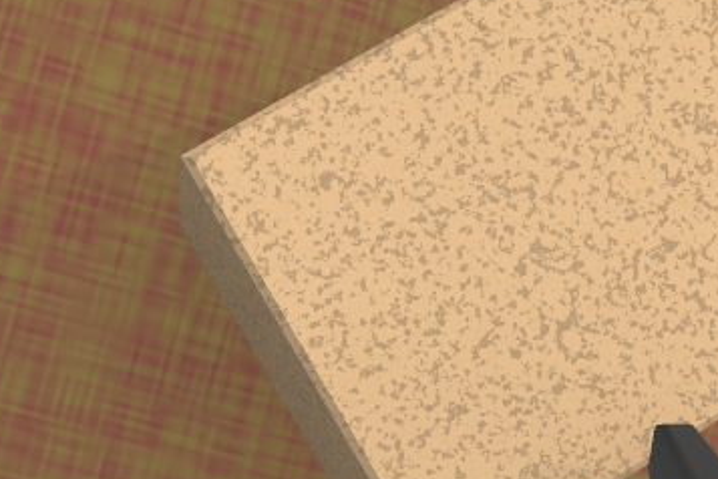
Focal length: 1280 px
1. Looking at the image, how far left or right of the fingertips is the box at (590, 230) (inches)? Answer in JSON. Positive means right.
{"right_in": 1.0}
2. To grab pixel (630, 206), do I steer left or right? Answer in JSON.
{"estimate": "right"}
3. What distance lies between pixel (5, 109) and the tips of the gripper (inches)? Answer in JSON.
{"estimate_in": 3.6}
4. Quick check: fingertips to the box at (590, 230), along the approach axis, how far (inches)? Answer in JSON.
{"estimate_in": 0.5}
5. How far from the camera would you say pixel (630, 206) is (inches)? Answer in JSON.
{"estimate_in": 4.9}
